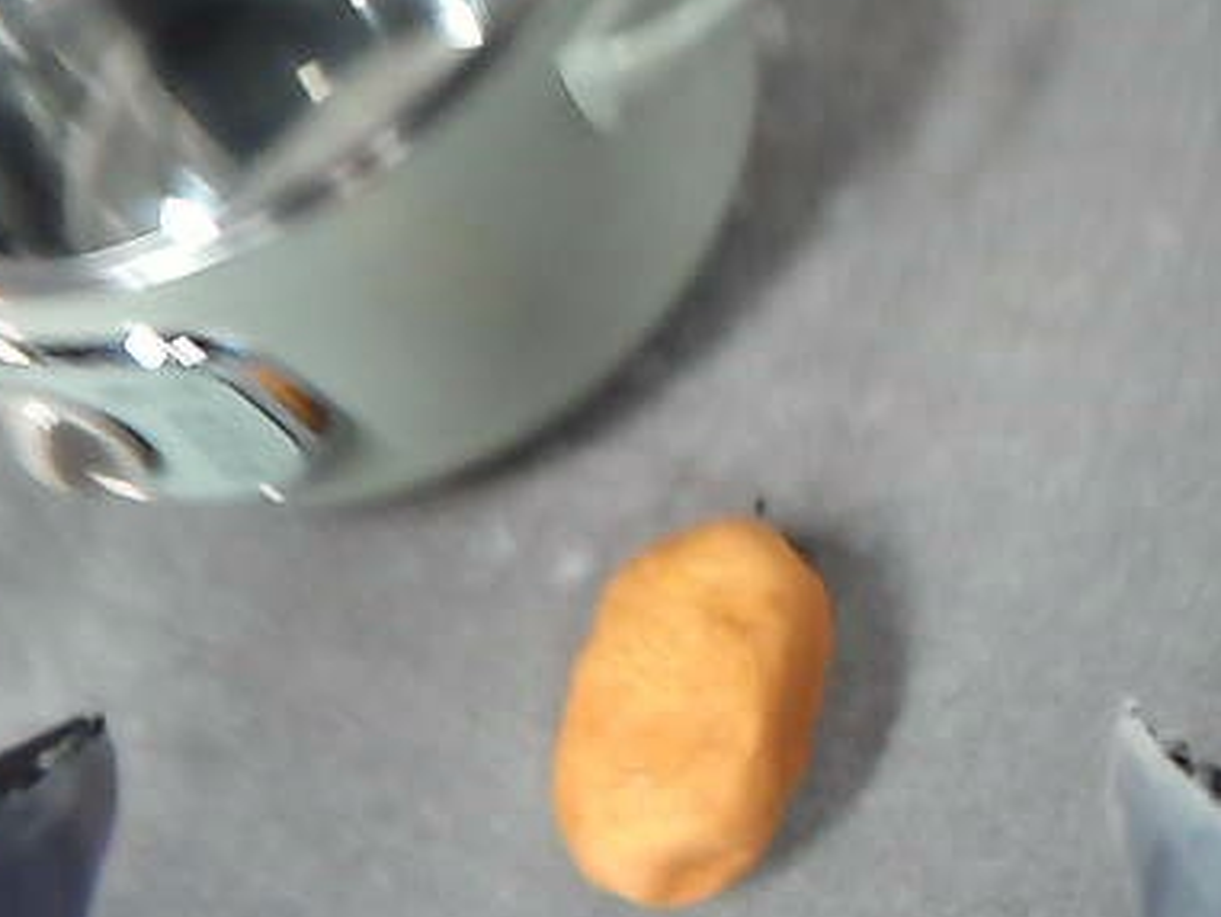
Q1. Give your best guess for how wide the potato at column 697, row 713 is.
1) 0.058 m
2) 0.039 m
A1. 1

Q2. How long would the potato at column 697, row 713 be if I held it up to a ruler?
1) 0.091 m
2) 0.021 m
3) 0.043 m
4) 0.010 m
A2. 1

Q3. How far from the camera would you say the potato at column 697, row 713 is?
1) 0.315 m
2) 3.207 m
3) 1.480 m
4) 0.683 m
A3. 1

